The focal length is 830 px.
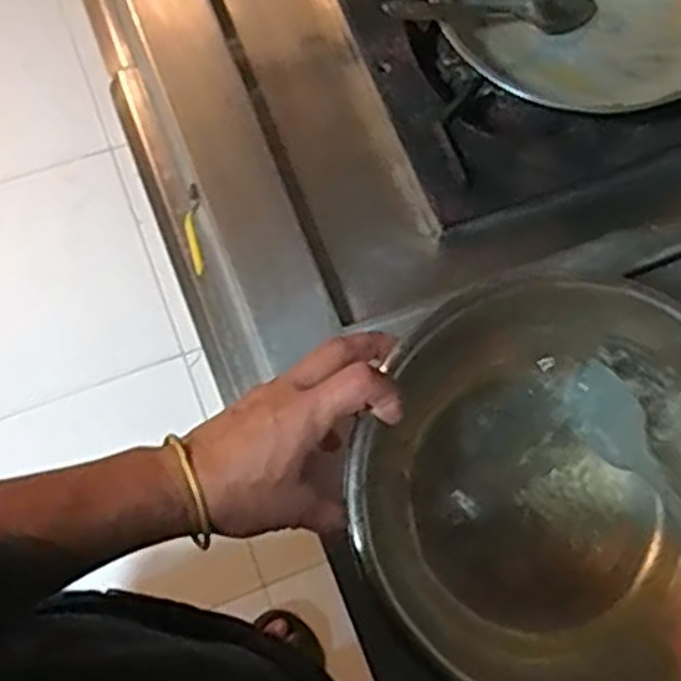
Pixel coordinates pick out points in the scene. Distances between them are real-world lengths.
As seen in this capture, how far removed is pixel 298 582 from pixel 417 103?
842mm

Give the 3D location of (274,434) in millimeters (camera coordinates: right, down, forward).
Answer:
(-37, 53, 473)

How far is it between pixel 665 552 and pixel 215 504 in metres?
0.321

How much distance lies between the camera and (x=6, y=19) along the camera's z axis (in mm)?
1534

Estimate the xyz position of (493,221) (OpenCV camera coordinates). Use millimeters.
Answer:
(126, -98, 681)

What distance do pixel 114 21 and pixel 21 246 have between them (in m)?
0.587

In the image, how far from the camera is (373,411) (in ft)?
1.621

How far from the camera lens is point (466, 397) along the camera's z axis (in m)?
0.608

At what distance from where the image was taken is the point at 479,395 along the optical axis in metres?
0.610

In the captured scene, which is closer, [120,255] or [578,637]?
[578,637]

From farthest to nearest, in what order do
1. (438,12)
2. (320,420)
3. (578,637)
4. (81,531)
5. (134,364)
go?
(134,364) > (438,12) > (578,637) > (320,420) > (81,531)

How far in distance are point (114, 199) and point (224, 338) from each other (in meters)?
0.681

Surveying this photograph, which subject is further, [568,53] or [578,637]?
[568,53]

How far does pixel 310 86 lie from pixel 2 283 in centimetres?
85.0

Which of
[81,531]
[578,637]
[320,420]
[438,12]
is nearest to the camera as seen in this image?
[81,531]

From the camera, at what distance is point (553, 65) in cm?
68.5

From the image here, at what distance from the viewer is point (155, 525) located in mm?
454

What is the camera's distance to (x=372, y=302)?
661mm

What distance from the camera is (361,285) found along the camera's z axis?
0.675m

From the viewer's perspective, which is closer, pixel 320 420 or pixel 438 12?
pixel 320 420

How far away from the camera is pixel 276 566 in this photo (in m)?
1.296

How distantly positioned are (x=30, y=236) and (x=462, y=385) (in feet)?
3.452

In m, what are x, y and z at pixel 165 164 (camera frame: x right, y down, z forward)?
(-0.182, -0.185, 0.888)
